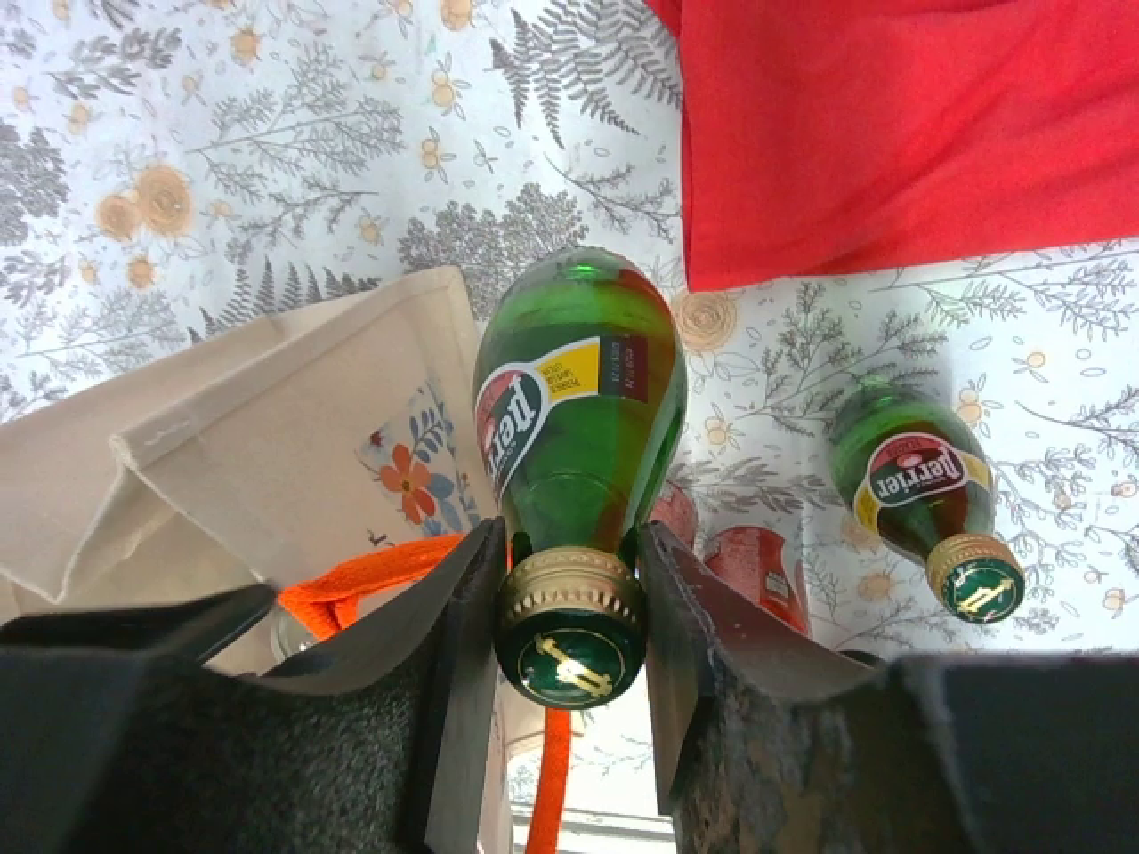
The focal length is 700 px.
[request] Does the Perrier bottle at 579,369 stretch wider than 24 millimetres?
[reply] Yes
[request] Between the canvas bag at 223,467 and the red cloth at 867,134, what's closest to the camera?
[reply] That's the canvas bag.
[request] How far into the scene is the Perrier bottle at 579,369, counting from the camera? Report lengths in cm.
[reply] Around 17.3 centimetres.
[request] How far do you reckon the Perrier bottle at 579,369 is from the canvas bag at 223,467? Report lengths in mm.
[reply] Best guess: 137 millimetres.
